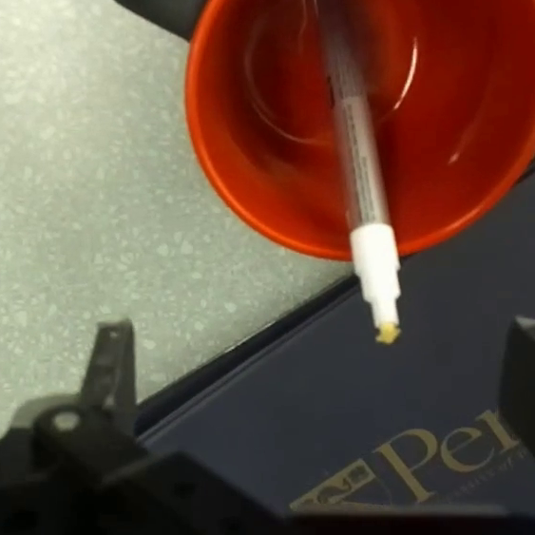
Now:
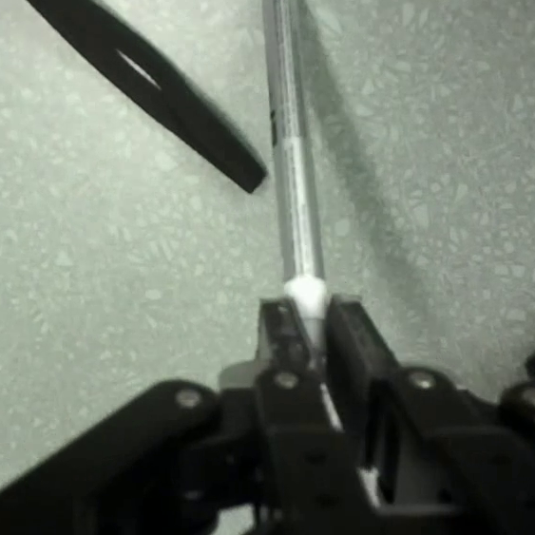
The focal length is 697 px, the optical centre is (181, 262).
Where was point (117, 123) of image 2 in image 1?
out of view
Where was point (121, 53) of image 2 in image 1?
out of view
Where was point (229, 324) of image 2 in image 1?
out of view
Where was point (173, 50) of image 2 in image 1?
out of view
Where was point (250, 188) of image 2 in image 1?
out of view
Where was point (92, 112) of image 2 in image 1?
out of view
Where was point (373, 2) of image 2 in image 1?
[3, 157]
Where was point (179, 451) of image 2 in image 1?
on the gripper
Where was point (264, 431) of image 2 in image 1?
on the gripper
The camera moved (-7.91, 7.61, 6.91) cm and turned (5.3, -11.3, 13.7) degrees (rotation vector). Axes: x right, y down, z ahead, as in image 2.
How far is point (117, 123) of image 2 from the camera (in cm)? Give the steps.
In image 1: out of view, so can't triangulate
Depth by eye ≈ 24.3 cm
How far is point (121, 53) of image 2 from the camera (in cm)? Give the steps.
In image 1: out of view, so can't triangulate
Depth by eye ≈ 23.1 cm
